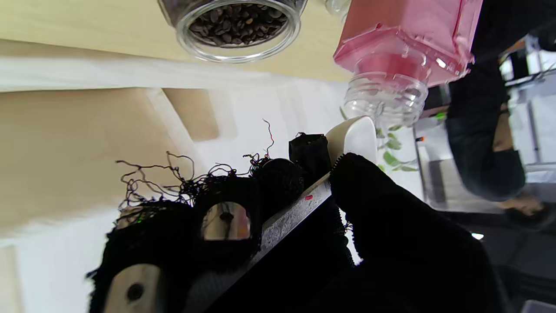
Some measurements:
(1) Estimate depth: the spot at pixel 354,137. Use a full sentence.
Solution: Looking through the camera, the spot at pixel 354,137 is about 4.9 inches away.
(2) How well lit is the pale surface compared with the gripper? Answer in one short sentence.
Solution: The pale surface is brightly lit, while the gripper looks very dark.
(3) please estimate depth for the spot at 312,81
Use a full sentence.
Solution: The spot at 312,81 appears at a camera distance of 30.3 inches.
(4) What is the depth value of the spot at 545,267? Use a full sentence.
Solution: As far as I can tell, the spot at 545,267 is 105.0 inches from the camera.
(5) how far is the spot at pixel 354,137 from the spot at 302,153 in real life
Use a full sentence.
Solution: distance from the spot at 302,153 to the spot at pixel 354,137 is roughly 1.2 inches
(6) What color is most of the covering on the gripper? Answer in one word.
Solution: Black
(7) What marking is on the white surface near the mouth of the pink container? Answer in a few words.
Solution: Green leaf shapes
